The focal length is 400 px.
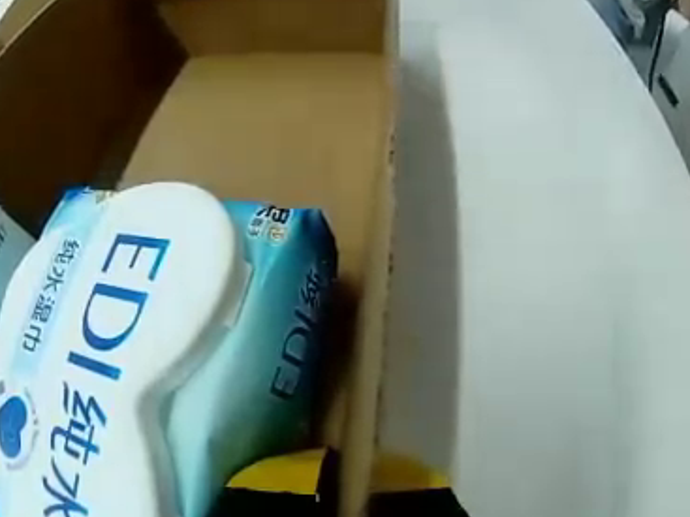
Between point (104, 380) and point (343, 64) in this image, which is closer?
point (104, 380)

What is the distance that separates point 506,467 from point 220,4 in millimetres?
257

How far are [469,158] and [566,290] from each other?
0.242ft

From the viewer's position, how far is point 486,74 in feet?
0.674

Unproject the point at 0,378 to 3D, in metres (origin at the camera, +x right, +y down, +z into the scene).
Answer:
(-0.091, 0.031, 0.072)

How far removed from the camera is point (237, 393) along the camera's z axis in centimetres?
8.2

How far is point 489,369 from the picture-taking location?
131 mm

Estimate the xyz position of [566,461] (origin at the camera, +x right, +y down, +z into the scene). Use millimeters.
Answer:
(81, 71, 113)

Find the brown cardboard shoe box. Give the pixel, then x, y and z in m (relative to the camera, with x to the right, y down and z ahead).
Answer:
(271, 126), at (-0.035, -0.064, 0.184)

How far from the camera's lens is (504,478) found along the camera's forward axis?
112mm

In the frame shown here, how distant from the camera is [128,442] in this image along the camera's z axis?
66 mm

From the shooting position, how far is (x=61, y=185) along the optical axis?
150 mm

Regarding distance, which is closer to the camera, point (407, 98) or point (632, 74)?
point (407, 98)

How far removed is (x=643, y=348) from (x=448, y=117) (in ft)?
0.468

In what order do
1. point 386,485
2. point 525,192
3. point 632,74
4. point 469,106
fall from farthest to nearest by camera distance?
1. point 632,74
2. point 469,106
3. point 525,192
4. point 386,485

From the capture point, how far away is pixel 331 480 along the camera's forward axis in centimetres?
8.5

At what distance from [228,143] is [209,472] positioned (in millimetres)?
150

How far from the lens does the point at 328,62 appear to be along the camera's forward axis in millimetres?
207
